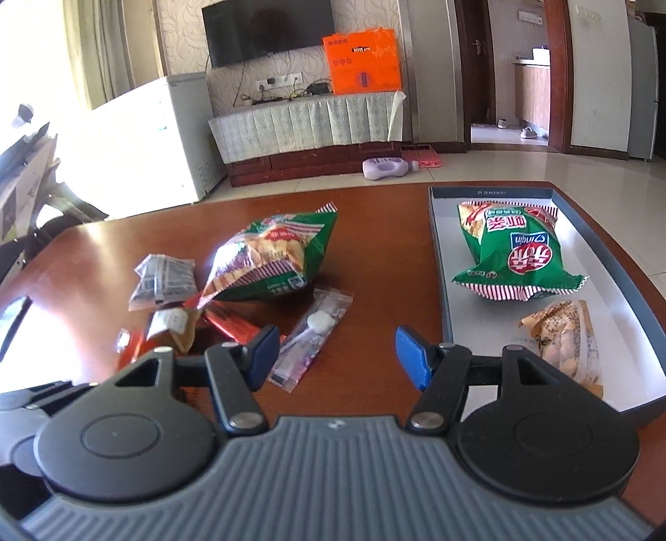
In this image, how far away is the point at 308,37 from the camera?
1.73 meters

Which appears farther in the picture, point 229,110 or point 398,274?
point 229,110

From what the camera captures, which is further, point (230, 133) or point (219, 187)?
point (219, 187)

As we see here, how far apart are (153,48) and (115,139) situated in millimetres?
934

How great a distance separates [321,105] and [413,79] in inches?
29.13

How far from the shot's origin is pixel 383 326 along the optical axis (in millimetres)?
243

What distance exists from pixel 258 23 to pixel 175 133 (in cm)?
99.0

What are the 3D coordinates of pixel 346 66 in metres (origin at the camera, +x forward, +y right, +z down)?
(1.550, 0.039, -1.102)

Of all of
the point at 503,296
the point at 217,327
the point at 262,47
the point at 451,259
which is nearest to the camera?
the point at 503,296

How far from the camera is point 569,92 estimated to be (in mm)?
1704

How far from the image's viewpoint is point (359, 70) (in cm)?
155.9

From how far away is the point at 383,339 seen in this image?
23.1 centimetres

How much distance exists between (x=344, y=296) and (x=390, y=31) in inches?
66.66

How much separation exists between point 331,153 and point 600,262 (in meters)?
1.82

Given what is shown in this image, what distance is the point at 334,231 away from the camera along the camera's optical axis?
1.260ft

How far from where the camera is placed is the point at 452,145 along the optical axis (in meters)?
2.12

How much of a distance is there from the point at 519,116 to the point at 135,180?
3.86m

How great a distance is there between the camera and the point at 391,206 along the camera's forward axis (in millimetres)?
425

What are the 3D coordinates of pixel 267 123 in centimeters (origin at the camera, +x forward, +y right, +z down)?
(178.3, -46.0, -83.5)

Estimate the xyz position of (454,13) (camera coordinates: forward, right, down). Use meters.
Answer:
(1.524, 0.792, -1.680)

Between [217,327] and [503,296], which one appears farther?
[217,327]

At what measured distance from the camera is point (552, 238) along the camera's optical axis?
0.20 metres

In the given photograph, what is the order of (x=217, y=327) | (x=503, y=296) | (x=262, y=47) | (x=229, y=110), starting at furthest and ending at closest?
(x=229, y=110) > (x=262, y=47) > (x=217, y=327) > (x=503, y=296)
